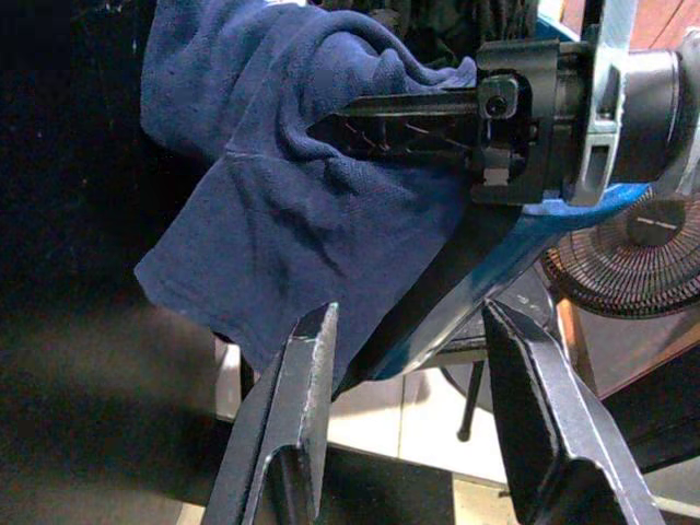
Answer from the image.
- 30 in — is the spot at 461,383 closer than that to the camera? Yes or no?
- no
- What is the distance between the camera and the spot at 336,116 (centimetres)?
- ~19.2 cm
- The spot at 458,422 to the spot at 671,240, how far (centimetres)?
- ~51.7 cm
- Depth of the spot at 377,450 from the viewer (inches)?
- ~32.9 in
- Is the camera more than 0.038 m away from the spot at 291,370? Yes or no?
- yes
